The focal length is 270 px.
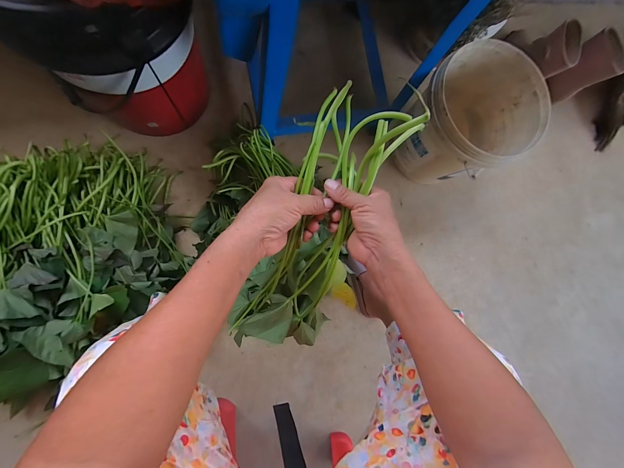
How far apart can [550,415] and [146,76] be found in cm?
133.2

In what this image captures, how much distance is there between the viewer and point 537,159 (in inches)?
33.97

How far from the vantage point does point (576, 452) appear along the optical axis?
829 millimetres

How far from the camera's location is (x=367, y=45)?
2.386ft

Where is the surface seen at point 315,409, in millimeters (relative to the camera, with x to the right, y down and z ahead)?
(8, 458, 699)

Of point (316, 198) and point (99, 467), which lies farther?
point (316, 198)

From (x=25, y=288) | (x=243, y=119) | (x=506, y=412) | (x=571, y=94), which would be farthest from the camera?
(x=571, y=94)

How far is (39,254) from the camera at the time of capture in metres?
0.494

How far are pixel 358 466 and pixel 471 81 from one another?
2.685 ft

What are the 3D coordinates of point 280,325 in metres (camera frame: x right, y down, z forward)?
(-0.045, 0.130, 0.380)

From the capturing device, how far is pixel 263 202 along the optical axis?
10.36 inches

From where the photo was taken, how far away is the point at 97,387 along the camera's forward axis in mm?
192

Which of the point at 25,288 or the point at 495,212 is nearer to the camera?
the point at 25,288

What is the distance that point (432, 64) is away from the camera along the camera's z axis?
20.25 inches

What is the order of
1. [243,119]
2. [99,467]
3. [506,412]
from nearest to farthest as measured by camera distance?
1. [99,467]
2. [506,412]
3. [243,119]

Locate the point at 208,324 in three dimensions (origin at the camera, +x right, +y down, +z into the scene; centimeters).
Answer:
(-9.1, 8.0, 23.6)

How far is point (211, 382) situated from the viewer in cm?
66.3

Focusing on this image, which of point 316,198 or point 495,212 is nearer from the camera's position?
point 316,198

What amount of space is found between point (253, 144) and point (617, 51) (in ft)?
3.129

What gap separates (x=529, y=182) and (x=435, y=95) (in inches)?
21.18

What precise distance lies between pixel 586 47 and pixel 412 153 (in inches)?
23.55

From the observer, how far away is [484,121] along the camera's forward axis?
72.3 cm

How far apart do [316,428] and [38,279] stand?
689 millimetres
